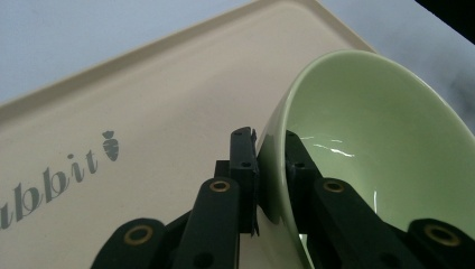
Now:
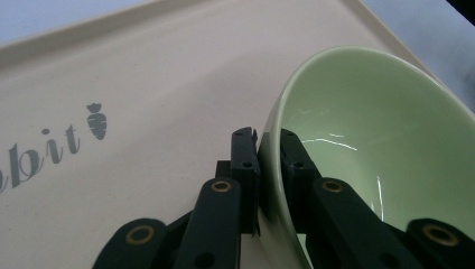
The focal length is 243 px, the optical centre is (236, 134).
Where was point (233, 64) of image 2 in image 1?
[226, 89]
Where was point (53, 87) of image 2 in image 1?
[75, 120]
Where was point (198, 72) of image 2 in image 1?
[195, 98]
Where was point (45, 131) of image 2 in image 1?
[70, 156]
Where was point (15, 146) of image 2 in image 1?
[47, 170]
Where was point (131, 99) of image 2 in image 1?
[138, 125]
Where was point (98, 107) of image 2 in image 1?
[111, 133]
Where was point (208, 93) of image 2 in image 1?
[204, 116]
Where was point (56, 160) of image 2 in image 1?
[79, 180]
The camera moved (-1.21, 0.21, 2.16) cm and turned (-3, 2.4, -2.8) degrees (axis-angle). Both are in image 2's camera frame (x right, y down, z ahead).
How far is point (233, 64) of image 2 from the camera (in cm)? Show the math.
Match in image 1: (226, 89)
Lens distortion: small
Corrected for the turn = (226, 89) rotated by (3, -2.4, 2.8) degrees = (218, 75)
Parallax in x = 218 − 233 = -15 px
Pixels from centre = 218 − 236 = -18 px
Depth = (focal length × move right − pixels from centre × move ahead) ÷ parallax = (243 × (-1.21) − (-18) × 2.16) ÷ (-15) = (-294.03 − (-38.88)) ÷ (-15) = -255.15 ÷ (-15) = 17.0 cm
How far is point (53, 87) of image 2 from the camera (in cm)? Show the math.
Match in image 1: (75, 120)
Lens distortion: small
Corrected for the turn = (75, 120) rotated by (3, -2.4, 2.8) degrees = (60, 98)
Parallax in y = 98 − 87 = 11 px
Pixels from centre = 98 − 134 = -36 px
Depth = (focal length × move down − pixels from centre × move ahead) ÷ parallax = (243 × 0.21 − (-36) × 2.16) ÷ 11 = (51.03 − (-77.76)) ÷ 11 = 128.79 ÷ 11 = 11.7 cm
